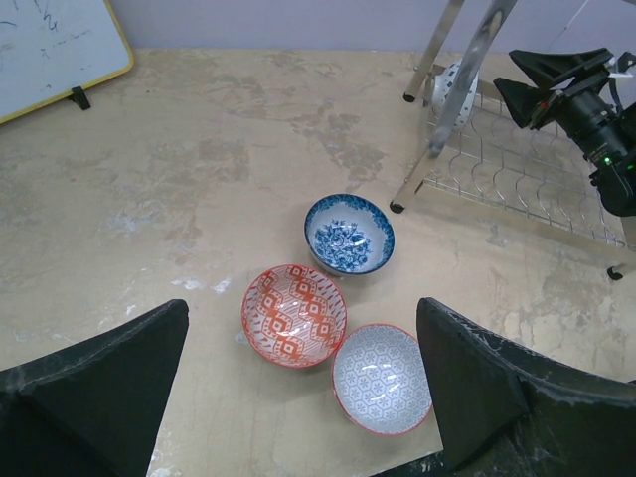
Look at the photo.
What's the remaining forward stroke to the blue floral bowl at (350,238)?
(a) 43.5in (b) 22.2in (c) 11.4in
(c) 11.4in
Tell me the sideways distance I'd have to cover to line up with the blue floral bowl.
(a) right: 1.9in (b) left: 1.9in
(a) right: 1.9in
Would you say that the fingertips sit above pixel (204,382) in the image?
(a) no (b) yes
(b) yes
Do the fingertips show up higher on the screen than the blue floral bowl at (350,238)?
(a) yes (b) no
(b) no
